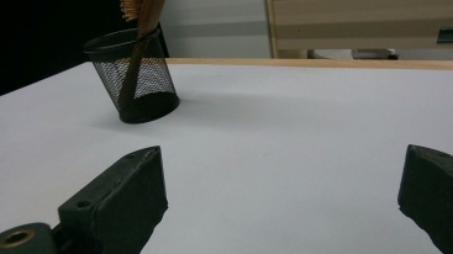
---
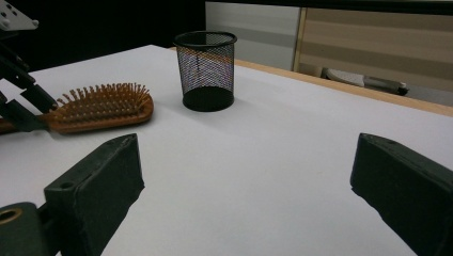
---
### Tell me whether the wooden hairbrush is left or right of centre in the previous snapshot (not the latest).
left

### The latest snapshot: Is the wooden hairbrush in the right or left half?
left

